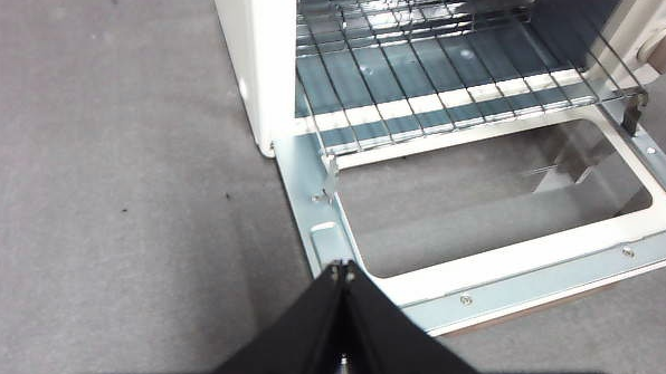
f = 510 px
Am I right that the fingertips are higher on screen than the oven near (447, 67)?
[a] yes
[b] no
b
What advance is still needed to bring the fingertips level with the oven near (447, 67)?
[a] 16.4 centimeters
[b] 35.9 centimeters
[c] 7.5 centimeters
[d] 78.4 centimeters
b
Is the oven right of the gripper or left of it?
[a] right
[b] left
a
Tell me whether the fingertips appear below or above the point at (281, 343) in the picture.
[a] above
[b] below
a
